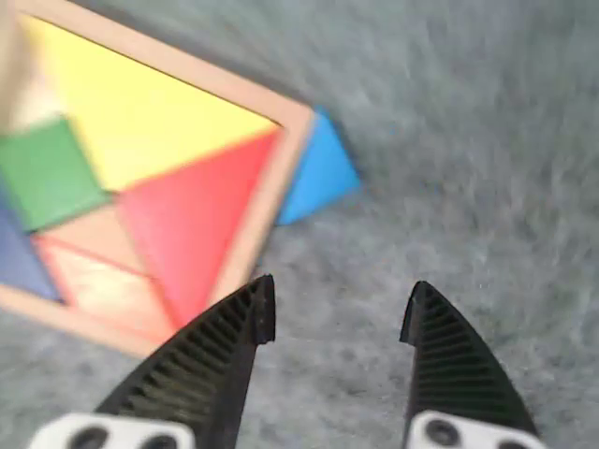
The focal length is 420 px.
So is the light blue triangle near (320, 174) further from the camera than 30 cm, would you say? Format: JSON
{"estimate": false}
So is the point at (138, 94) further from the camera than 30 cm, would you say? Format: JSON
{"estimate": false}
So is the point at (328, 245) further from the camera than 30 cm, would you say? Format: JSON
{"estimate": false}
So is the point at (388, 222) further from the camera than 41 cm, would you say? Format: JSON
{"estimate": false}
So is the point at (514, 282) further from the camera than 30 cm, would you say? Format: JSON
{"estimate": false}
